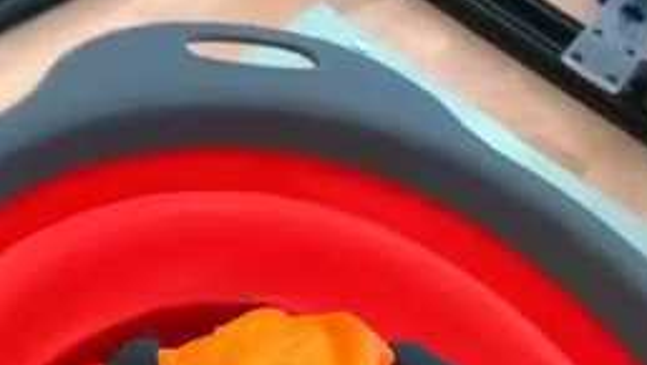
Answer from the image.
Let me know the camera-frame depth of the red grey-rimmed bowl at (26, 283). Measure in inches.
About 6.8 inches.

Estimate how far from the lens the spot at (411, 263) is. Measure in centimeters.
That's 21.2 centimeters.

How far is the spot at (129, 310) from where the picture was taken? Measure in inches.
7.7 inches.

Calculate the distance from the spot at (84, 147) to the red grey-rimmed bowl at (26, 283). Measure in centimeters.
That's roughly 3.3 centimeters.

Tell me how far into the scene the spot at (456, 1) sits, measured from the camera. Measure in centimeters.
Depth: 70.3 centimeters.

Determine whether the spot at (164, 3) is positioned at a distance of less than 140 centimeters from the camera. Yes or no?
Yes.

